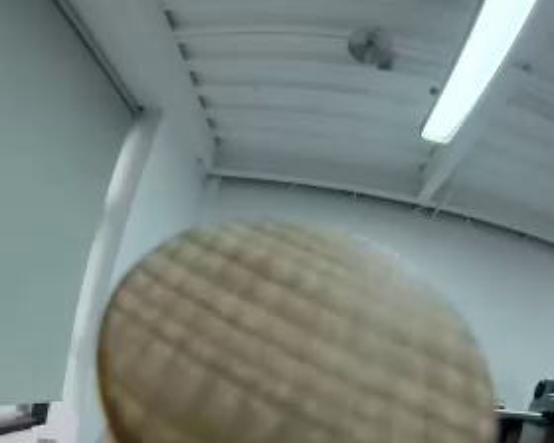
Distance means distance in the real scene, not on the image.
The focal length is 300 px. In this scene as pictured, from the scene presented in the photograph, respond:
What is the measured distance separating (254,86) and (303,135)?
0.594 meters

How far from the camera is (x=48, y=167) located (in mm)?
1234

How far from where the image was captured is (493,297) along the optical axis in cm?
243.4

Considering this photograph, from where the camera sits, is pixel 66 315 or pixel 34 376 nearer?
pixel 34 376

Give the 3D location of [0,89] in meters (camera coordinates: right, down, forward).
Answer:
(-1.078, -0.642, 0.946)

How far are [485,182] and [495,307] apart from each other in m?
1.074

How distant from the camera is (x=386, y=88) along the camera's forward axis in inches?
77.65

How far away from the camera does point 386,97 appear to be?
2043 millimetres

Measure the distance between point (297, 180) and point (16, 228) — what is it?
7.204ft

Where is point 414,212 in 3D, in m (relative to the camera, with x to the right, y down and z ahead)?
(1.254, -0.120, 2.766)

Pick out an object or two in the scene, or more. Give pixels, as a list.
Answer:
- round cork lid (272,406)

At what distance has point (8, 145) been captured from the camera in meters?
1.006

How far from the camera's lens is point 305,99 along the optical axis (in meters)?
2.212

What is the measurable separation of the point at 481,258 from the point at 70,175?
3.221m

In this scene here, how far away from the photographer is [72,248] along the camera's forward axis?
1397 millimetres

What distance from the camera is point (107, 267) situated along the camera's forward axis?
5.020 ft

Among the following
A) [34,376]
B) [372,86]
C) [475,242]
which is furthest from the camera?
[475,242]

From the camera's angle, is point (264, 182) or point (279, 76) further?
point (264, 182)
